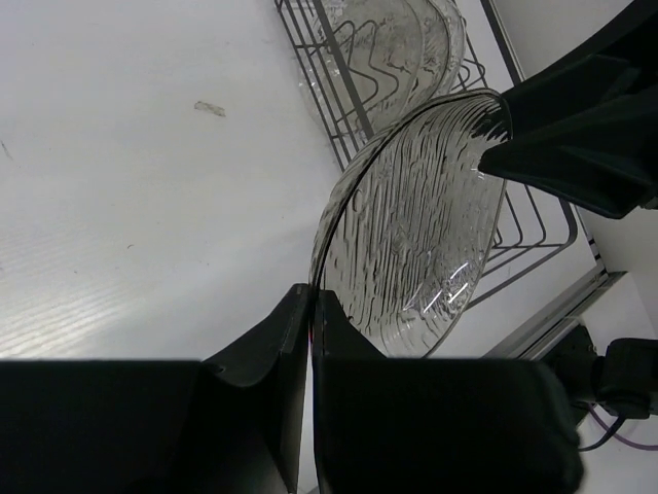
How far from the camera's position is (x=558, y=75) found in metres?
0.206

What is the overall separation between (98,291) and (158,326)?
56 millimetres

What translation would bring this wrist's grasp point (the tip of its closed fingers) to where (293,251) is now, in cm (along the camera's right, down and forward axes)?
(-3.1, -1.6, 27.0)

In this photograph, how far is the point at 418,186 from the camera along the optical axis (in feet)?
0.622

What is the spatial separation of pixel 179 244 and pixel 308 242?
0.132 meters

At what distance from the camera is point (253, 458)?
0.059 metres

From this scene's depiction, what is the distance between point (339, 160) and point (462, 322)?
0.841 ft

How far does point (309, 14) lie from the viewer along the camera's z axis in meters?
0.482

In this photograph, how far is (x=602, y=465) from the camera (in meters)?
0.591

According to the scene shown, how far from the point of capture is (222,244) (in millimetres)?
384

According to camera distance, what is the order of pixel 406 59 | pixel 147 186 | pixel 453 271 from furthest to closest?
pixel 406 59 → pixel 147 186 → pixel 453 271

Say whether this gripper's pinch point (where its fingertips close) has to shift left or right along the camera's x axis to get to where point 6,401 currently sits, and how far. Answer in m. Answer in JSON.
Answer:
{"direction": "left", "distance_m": 0.020}

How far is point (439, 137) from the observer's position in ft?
0.606

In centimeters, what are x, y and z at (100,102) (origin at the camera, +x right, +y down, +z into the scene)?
(-20.3, -13.2, 35.5)

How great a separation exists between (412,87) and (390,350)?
29.4 cm

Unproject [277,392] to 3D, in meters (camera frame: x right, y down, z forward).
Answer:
(-0.008, 0.023, 0.065)

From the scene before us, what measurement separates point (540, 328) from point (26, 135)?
0.651 metres

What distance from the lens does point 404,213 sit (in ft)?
0.621

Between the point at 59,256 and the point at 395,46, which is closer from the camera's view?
the point at 59,256

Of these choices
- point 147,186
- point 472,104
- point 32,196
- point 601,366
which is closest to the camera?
point 472,104

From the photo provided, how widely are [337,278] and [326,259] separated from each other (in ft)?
0.050

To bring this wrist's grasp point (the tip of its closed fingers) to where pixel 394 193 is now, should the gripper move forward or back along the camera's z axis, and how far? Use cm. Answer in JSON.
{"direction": "forward", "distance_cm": 2.9}

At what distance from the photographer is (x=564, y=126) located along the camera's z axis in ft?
0.615

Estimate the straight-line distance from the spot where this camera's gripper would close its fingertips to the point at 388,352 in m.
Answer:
0.073

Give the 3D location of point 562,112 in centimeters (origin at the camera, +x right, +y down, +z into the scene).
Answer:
(13.0, -7.7, 22.2)

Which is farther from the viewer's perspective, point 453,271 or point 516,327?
point 516,327

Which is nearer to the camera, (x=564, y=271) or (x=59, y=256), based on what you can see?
(x=59, y=256)
